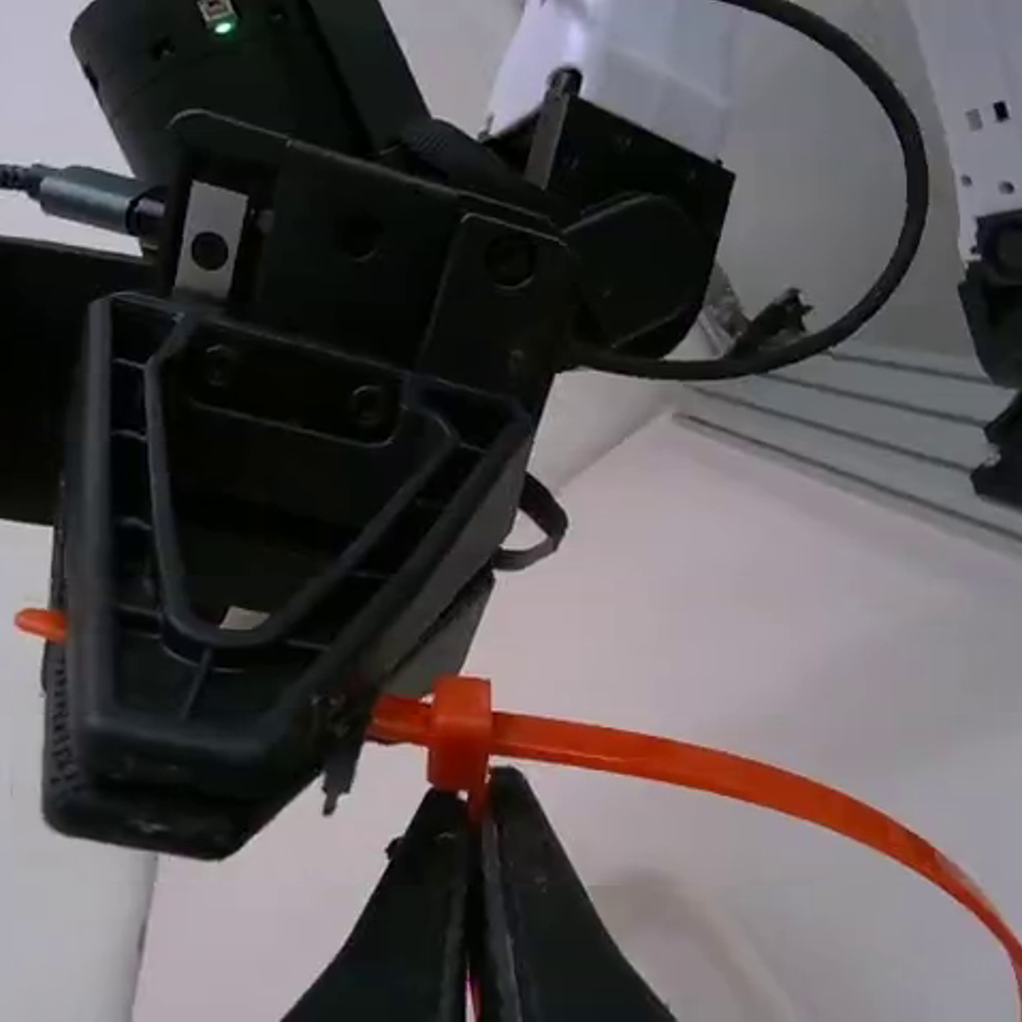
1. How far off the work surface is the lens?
about 14.4 inches
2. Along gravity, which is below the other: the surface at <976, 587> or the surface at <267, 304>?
the surface at <976, 587>
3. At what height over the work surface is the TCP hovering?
about 12.0 inches
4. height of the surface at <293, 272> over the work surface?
about 14.3 inches
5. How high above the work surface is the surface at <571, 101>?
about 14.0 inches
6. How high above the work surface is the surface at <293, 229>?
about 14.5 inches
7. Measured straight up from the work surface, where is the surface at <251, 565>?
about 13.1 inches
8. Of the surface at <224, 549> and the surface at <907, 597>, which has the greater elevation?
the surface at <224, 549>
